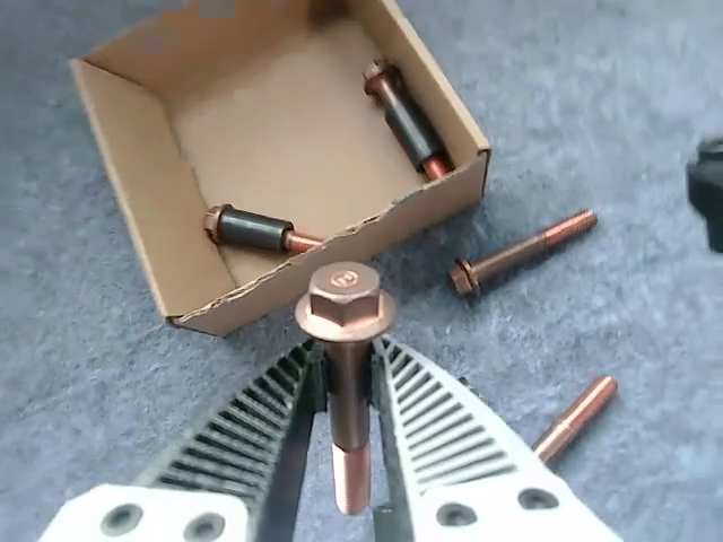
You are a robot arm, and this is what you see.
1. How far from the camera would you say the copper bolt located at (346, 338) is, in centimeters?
10.6 centimeters
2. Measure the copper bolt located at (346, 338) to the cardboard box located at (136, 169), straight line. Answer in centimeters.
18.4 centimeters
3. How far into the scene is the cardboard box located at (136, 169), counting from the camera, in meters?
0.244 meters
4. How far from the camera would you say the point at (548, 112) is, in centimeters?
26.1 centimeters
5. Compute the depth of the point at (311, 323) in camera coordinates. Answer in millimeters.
109 millimeters
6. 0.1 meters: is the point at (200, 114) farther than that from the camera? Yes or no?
yes
